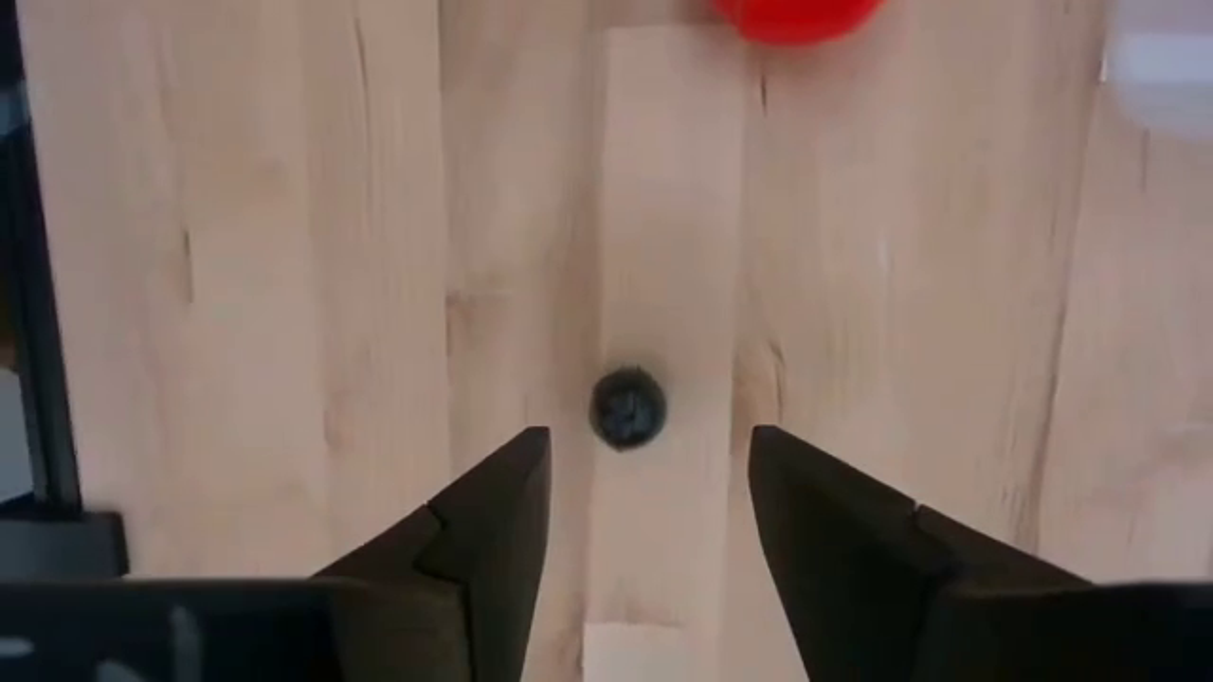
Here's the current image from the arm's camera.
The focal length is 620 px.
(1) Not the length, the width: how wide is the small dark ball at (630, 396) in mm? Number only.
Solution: 23
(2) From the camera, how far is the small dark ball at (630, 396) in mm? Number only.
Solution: 178
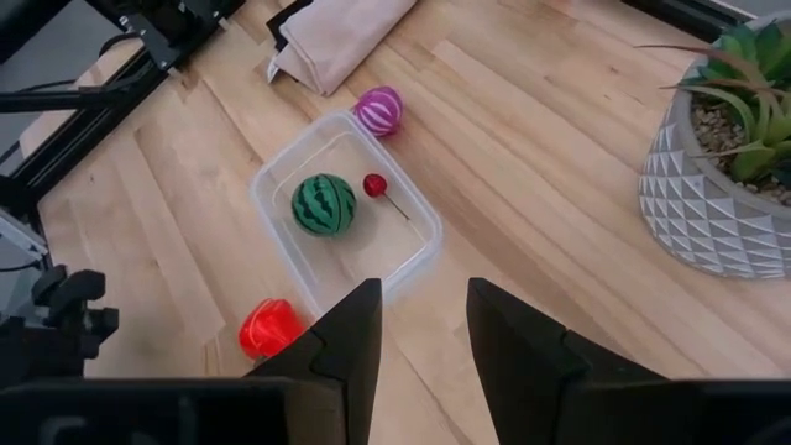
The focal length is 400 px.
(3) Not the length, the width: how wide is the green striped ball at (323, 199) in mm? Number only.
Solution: 58
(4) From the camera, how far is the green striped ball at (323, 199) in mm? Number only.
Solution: 367
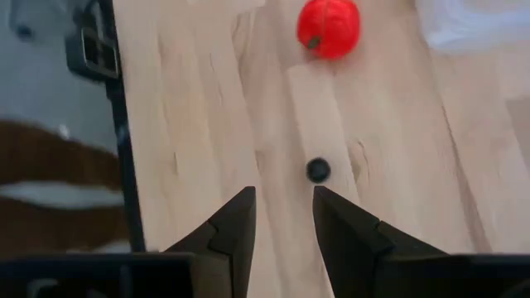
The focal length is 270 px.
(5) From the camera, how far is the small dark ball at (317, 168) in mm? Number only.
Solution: 251
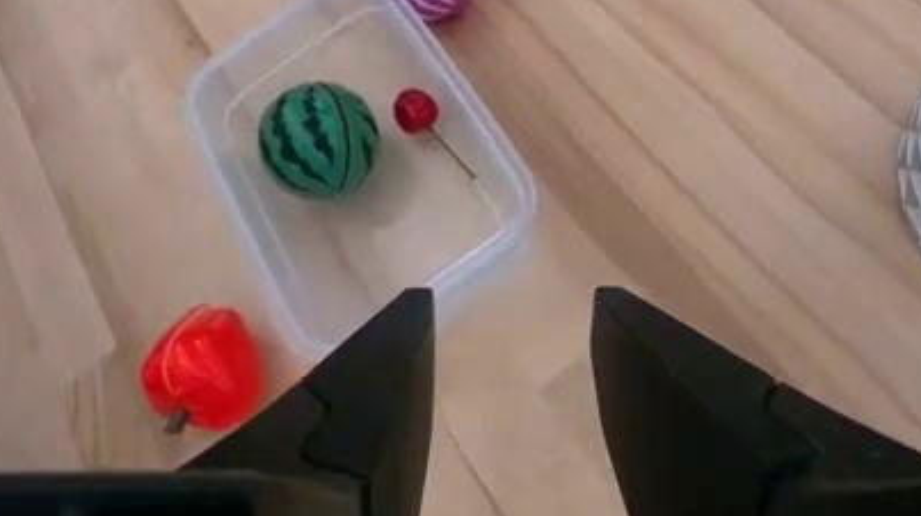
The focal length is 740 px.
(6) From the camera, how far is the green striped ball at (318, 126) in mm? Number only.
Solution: 365
